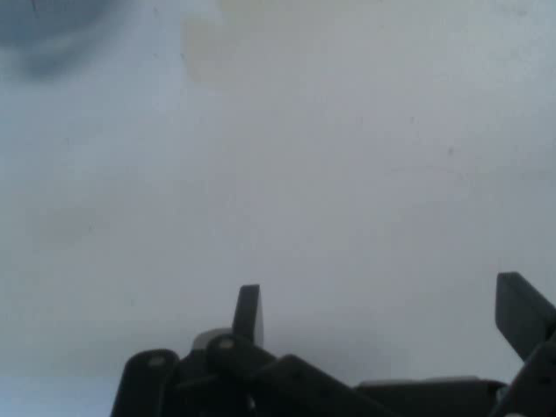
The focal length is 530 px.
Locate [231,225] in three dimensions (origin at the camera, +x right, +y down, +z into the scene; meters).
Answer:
(-0.035, 0.013, 0.399)

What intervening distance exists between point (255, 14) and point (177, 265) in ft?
0.642

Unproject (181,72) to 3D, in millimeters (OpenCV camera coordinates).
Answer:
(-72, -102, 399)

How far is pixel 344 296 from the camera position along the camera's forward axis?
1.284 feet

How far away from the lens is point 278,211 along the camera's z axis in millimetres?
394

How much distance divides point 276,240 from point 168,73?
0.150 meters

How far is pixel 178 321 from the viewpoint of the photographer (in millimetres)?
408

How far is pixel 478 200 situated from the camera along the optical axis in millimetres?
375

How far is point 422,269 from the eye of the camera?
383 millimetres

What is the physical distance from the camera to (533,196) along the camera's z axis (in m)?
0.371

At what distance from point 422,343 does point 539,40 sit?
0.226 m

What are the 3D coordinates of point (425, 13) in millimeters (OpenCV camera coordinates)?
(103, -137, 374)

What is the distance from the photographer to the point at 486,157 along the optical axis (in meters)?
0.373

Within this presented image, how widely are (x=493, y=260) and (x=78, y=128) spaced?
0.321 m

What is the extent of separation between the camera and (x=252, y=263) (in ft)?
1.308

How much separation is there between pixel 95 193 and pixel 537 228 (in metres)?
0.324

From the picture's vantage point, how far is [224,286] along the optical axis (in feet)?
1.320

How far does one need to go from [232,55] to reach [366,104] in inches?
4.14
